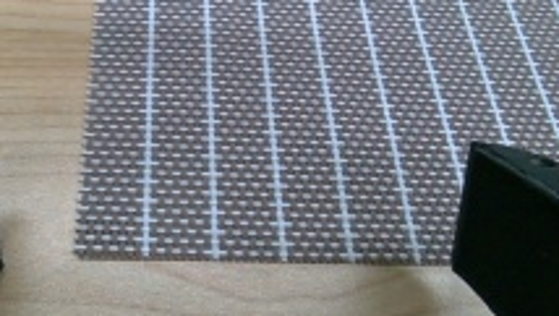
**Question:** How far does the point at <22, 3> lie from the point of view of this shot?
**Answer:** 12.0 cm

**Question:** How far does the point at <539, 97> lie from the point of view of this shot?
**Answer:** 13.9 cm

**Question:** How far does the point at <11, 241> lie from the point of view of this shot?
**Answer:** 9.6 cm

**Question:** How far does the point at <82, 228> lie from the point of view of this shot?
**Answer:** 10.0 cm

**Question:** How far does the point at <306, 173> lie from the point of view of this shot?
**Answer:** 11.6 cm

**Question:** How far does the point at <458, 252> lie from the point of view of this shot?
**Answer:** 11.1 cm

